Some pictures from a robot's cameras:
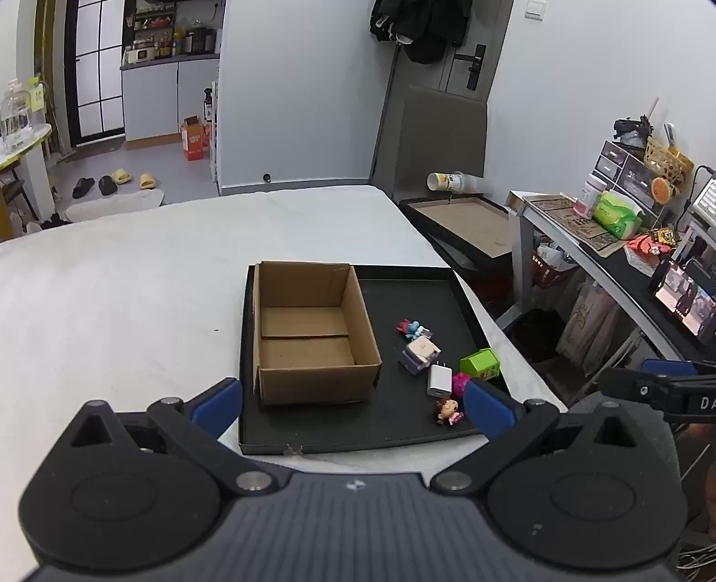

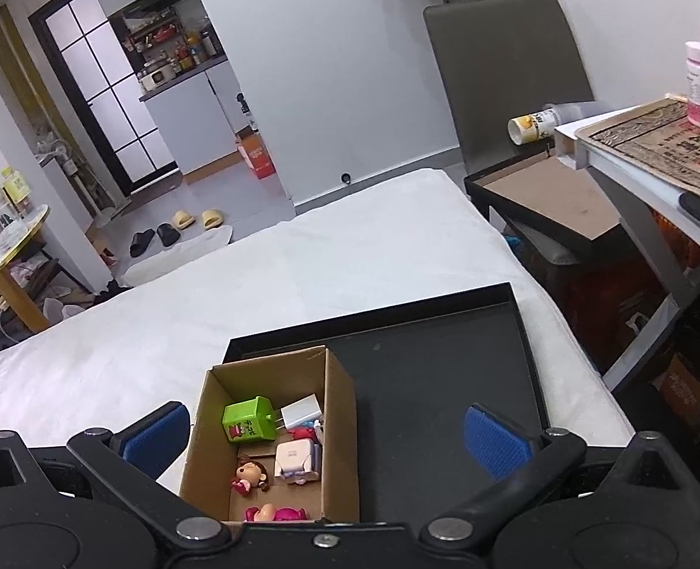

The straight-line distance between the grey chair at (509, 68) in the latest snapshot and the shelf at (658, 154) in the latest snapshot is 66.5 cm.
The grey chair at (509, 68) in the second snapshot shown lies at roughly 85.1 cm from the camera.
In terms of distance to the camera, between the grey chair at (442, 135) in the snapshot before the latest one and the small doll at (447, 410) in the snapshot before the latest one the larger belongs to the grey chair.
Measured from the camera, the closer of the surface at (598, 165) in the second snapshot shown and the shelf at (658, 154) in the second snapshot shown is the shelf at (658, 154) in the second snapshot shown.
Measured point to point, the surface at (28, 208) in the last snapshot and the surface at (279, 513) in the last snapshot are 129.6 cm apart.
